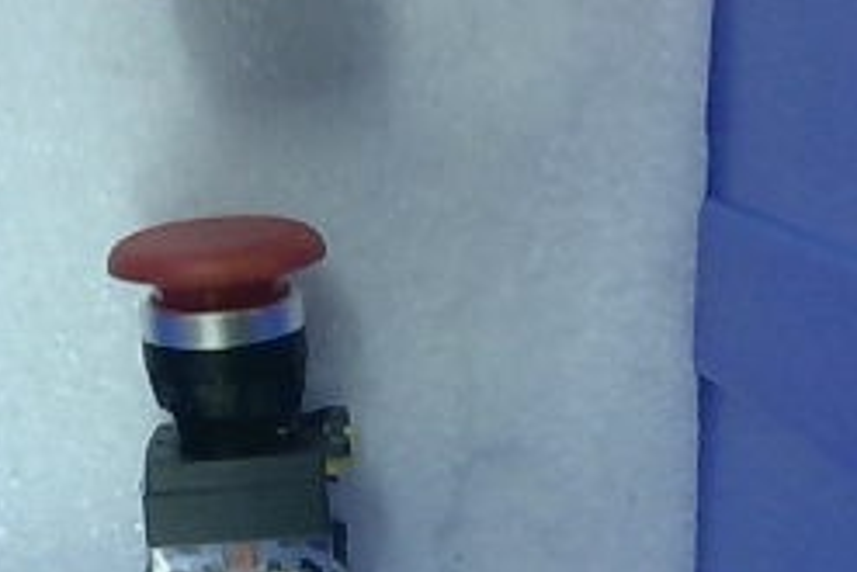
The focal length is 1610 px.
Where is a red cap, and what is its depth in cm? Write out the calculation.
Position in the image: (199, 261)
Endpoints: (109, 263), (317, 263)
Size in the image = 317 − 109 = 208 px
True size ≈ 3.6 cm
Depth = focal length × true size / size in the image = 1610 × 3.6 / 208 = 27.9 cm
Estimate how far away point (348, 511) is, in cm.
31.5
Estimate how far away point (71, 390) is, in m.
0.315
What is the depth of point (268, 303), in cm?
27.7
